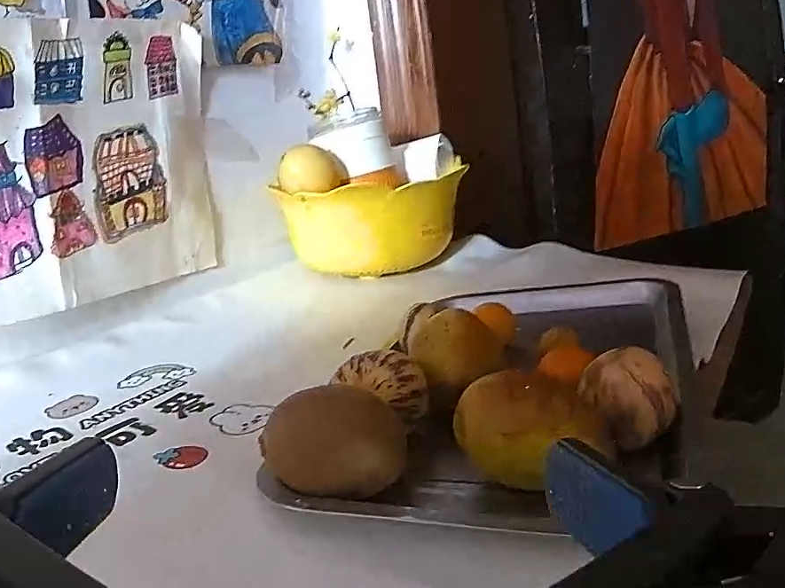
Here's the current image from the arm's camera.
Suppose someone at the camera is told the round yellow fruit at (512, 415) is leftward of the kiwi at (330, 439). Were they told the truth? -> No.
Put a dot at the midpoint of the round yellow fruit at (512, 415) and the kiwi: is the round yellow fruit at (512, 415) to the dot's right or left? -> Right.
